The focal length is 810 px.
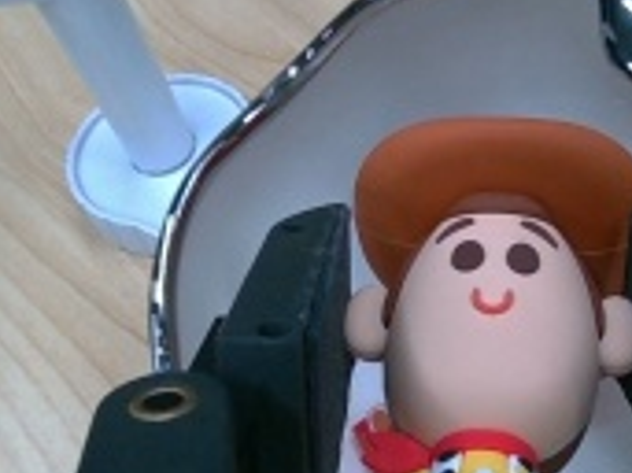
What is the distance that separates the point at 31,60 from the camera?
0.307m

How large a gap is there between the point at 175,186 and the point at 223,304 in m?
0.101

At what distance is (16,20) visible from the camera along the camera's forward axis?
1.056ft

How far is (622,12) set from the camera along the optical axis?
10.2cm

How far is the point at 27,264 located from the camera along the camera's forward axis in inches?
10.09

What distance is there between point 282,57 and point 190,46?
1.39 inches

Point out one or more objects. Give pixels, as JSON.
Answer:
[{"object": "cowboy figurine", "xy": [493, 360]}]

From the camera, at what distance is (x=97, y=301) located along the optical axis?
9.56 inches

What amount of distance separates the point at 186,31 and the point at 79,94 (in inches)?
1.71

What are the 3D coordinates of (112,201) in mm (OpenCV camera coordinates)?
(-58, -10, 243)

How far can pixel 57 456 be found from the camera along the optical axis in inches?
8.64

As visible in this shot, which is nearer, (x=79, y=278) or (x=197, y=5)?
(x=79, y=278)

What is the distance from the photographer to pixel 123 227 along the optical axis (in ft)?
0.778

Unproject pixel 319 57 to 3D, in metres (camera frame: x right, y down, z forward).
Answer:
(0.001, -0.032, 0.144)

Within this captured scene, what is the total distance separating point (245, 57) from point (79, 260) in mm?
90

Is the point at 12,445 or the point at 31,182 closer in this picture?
the point at 12,445

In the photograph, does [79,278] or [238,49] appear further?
[238,49]

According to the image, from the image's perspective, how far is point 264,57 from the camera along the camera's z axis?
0.930 ft
